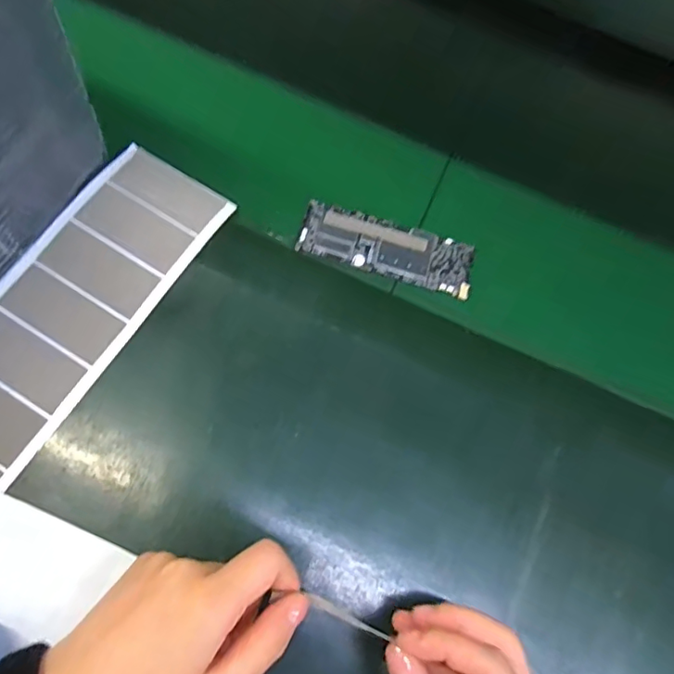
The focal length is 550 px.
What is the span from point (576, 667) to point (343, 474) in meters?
0.164

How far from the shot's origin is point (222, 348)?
0.337 m

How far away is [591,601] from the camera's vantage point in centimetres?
32.1

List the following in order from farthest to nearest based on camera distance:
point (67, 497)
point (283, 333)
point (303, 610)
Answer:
point (283, 333) → point (67, 497) → point (303, 610)

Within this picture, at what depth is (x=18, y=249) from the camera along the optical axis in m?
0.329

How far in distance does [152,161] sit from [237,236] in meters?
0.088

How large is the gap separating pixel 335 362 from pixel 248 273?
0.273 ft

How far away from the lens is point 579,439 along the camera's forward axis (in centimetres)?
35.5

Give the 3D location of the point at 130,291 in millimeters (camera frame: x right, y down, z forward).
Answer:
(-148, -32, 382)

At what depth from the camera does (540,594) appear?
1.042 feet

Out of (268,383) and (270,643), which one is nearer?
(270,643)

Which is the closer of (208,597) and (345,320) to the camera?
(208,597)

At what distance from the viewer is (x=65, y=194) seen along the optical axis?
35.0 cm

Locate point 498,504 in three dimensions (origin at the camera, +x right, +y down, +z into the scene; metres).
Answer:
(0.094, 0.100, 0.330)

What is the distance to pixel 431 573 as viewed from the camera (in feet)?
1.019

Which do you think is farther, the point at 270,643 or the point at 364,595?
the point at 364,595

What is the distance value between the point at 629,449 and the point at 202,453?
26.9cm

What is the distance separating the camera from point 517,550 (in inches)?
12.72

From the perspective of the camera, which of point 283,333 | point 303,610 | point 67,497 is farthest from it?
point 283,333

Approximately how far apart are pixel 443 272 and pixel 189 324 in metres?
0.181

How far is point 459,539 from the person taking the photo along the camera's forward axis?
0.319 m

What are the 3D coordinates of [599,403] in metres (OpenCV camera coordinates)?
(0.168, 0.044, 0.367)

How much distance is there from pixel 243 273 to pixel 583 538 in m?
0.264
